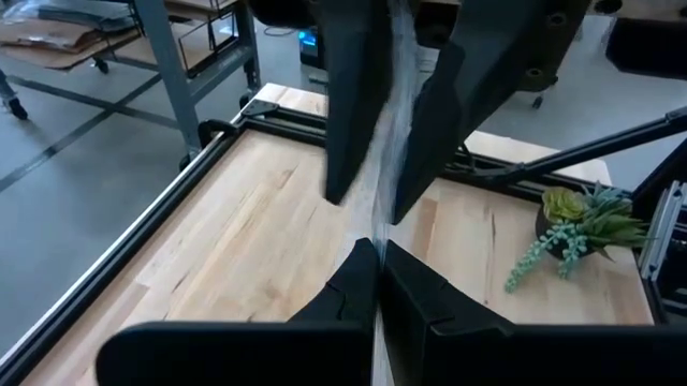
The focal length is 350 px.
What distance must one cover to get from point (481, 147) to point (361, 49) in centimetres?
68.0

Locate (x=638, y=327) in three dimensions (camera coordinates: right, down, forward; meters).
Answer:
(0.030, 0.014, 0.035)

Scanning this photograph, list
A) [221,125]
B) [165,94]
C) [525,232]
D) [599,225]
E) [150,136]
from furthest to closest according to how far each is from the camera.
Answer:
[165,94]
[150,136]
[221,125]
[525,232]
[599,225]

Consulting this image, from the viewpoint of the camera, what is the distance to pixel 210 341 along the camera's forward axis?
34 mm

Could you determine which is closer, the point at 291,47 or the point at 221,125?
the point at 221,125

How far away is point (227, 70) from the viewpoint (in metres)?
1.711

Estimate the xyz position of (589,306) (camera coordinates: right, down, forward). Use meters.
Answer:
(0.346, 0.156, 0.488)

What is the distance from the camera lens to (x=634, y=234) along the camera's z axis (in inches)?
18.01

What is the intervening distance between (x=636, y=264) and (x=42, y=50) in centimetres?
236.8

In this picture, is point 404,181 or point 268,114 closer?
point 404,181

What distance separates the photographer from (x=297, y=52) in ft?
8.983

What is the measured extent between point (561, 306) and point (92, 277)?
644 mm

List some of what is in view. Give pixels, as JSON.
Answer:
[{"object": "bandage", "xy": [396, 128]}]

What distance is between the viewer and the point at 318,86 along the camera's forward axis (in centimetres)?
240.1

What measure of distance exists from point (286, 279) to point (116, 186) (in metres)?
1.609

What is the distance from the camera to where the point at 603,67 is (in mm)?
2976

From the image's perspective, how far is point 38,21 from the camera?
177.1 cm

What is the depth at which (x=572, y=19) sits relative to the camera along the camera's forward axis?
97 mm
